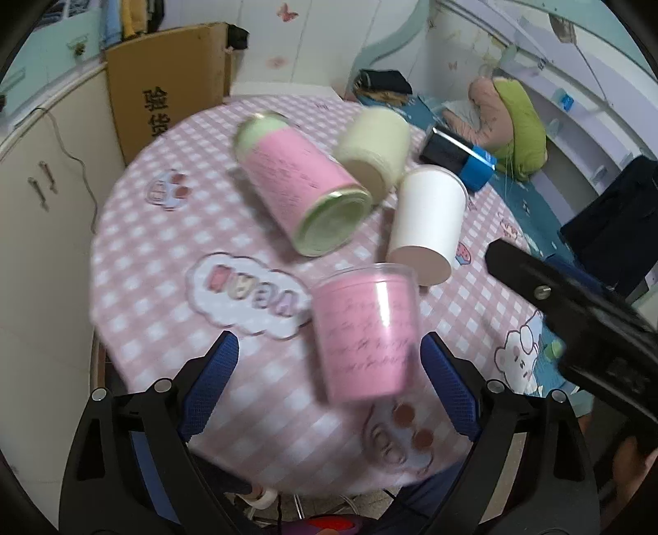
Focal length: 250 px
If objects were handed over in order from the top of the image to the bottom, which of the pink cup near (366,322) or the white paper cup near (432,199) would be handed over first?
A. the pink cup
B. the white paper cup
B
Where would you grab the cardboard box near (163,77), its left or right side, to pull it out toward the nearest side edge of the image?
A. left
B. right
A
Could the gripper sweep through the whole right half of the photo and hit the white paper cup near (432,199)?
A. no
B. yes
B
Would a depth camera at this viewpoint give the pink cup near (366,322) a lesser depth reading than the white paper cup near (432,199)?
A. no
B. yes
B
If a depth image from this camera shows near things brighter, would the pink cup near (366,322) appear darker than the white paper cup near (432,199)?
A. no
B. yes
A
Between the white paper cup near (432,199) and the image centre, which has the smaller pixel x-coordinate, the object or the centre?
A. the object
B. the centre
B
